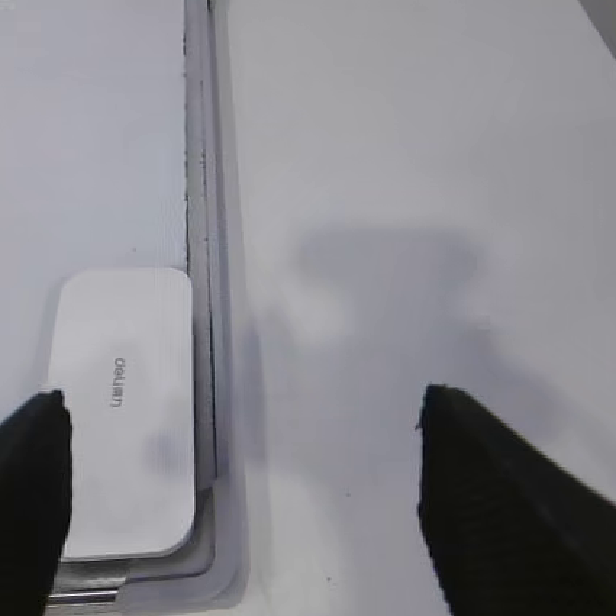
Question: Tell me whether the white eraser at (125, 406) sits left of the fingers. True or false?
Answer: true

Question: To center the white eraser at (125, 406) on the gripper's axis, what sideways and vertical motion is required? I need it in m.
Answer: left 0.045 m and down 0.089 m

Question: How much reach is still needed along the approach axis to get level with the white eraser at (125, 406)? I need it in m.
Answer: approximately 0.141 m

